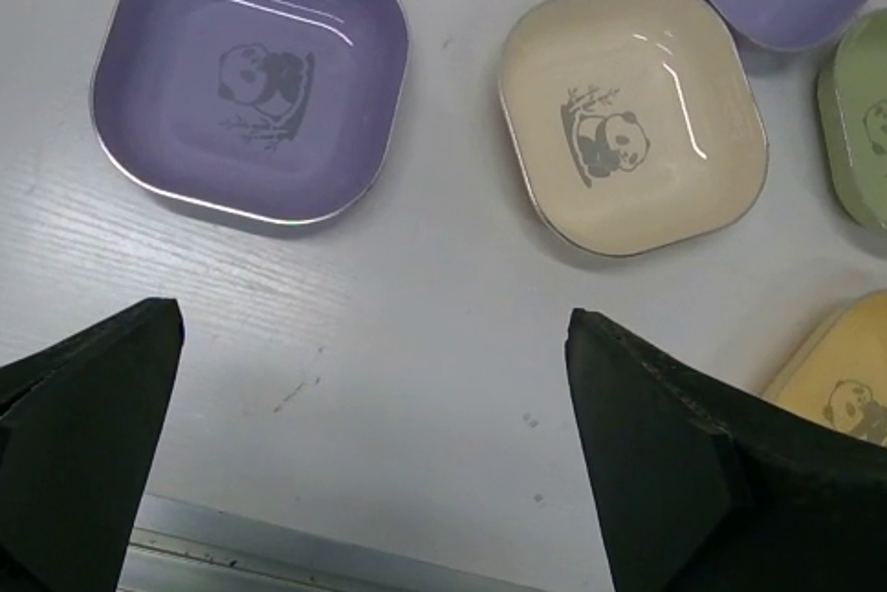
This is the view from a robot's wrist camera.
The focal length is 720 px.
**Question:** Sideways distance, fingertips to the cream plate near (x=631, y=114)?
**Answer:** Right: 0.139 metres

**Question:** distance from camera to the lilac plate near (x=253, y=65)?
**Answer:** 0.377 metres

**Question:** how far left-right is the lilac plate near (x=253, y=65) relative to the hand
**Answer:** Left: 0.071 metres

**Question:** Distance the end effector must still advance to draw level with the cream plate near (x=631, y=114)?
**Answer:** 0.240 metres

